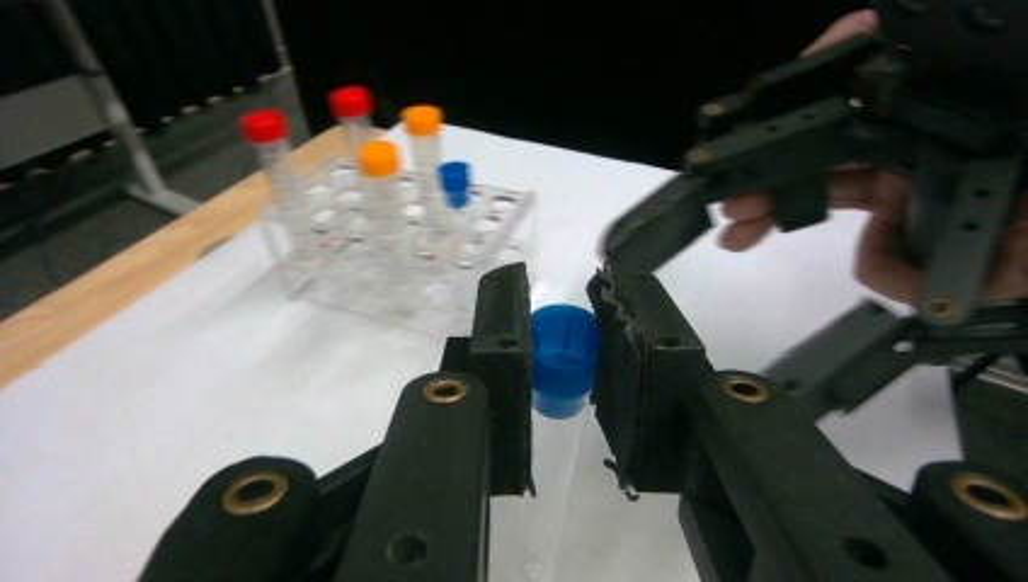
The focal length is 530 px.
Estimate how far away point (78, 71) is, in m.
1.358
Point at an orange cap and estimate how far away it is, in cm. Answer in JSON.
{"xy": [423, 115], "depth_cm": 30.4}
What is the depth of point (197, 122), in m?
2.083
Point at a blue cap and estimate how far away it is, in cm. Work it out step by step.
Pixel: (566, 331)
Edges: (564, 306), (564, 418)
Span in the image = 418 - 306 = 112 px
Physical span ~ 2.1 cm
Depth = focal length * physical span / span in the image = 530 * 2.1 / 112 = 9.9 cm
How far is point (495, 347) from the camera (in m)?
0.075
